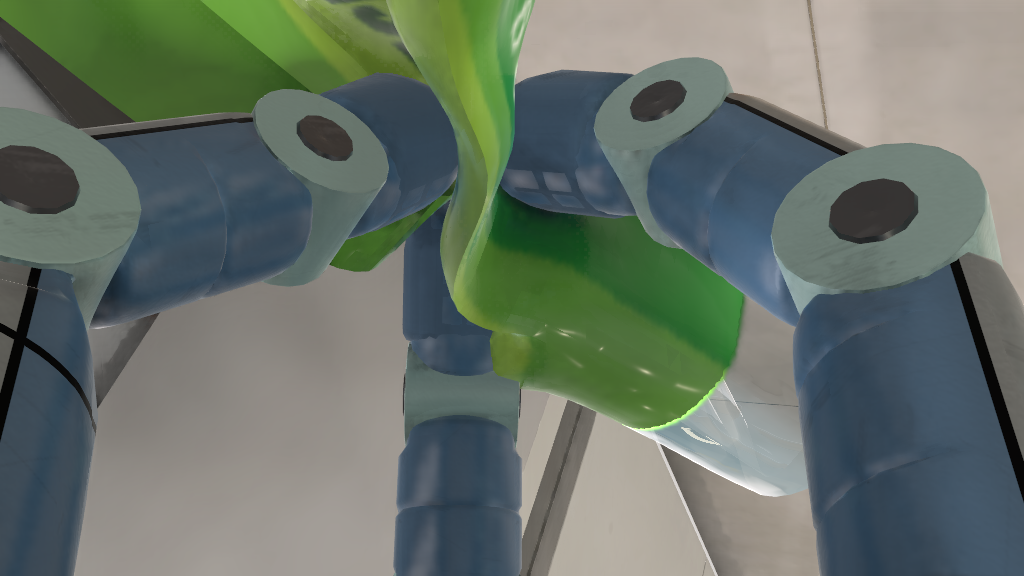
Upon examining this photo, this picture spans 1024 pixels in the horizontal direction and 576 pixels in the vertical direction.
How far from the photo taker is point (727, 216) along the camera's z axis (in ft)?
0.303

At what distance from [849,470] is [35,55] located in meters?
1.084

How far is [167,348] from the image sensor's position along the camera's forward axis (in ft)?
3.450

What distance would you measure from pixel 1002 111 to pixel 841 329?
78.3cm

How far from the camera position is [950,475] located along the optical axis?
6.1cm

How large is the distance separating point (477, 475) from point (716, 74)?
0.061 meters

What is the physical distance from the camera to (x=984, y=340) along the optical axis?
68 mm

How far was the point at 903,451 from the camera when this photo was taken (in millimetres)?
64

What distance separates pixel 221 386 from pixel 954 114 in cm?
73.3

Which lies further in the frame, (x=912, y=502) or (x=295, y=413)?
(x=295, y=413)

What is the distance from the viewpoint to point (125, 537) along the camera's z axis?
89.0cm

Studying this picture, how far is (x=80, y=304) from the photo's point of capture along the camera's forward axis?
0.079 m

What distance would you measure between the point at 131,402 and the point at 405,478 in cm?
96.9

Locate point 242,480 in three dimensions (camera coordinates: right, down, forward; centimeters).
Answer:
(-25.2, 18.0, 88.5)

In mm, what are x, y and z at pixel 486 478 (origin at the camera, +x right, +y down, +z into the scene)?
(-3, 26, 129)

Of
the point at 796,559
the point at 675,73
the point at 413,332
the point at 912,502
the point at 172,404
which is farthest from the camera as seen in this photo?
the point at 796,559

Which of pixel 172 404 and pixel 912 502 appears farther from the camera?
pixel 172 404

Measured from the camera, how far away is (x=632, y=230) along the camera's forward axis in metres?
0.134

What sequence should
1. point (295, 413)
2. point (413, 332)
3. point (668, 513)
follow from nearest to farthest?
point (413, 332), point (295, 413), point (668, 513)

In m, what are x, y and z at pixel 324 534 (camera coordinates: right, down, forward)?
(-0.161, 0.211, 0.812)

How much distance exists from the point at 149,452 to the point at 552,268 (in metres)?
0.926

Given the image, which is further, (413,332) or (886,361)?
(413,332)

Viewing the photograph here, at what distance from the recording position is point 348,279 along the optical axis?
1021mm
